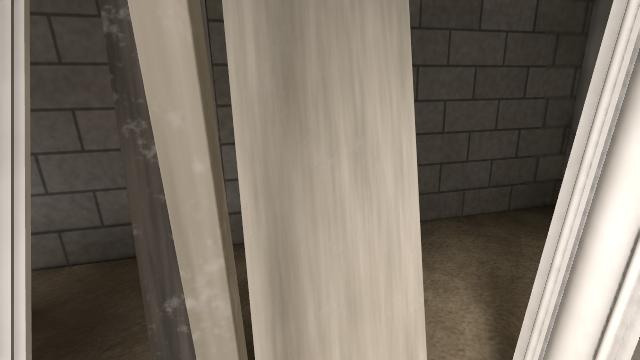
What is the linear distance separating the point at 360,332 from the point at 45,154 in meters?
1.61

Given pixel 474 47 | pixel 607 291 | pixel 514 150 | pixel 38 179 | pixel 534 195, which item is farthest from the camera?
pixel 534 195

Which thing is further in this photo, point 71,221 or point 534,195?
point 534,195

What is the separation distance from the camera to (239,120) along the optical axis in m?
0.45

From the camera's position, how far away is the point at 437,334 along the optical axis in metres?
0.76

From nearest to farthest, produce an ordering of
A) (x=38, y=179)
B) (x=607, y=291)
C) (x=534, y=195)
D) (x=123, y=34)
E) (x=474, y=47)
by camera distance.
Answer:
(x=607, y=291)
(x=123, y=34)
(x=38, y=179)
(x=474, y=47)
(x=534, y=195)

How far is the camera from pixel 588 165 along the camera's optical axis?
1.142 ft

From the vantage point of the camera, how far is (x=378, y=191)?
50.6 centimetres

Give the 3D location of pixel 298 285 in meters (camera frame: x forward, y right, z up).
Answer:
(0.482, -0.044, -0.216)

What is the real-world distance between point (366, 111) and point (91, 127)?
1382mm

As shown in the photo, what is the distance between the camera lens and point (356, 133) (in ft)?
1.61

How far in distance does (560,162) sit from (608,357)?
6.688ft

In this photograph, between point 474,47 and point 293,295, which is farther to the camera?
point 474,47

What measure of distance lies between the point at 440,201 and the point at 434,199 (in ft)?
0.17

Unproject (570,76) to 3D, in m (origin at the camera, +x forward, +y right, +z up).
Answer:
(1.621, 1.723, 0.712)

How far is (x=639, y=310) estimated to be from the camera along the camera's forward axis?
0.991 ft

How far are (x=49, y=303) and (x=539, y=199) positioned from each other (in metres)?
2.94

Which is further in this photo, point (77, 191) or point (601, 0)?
point (601, 0)

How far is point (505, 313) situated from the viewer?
0.83m

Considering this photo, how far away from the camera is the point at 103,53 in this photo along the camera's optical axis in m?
1.10

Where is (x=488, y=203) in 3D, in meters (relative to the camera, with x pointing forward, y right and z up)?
(1.710, 1.223, -0.171)

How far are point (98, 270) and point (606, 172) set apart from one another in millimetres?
1834

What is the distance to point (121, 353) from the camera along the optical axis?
74.3 centimetres
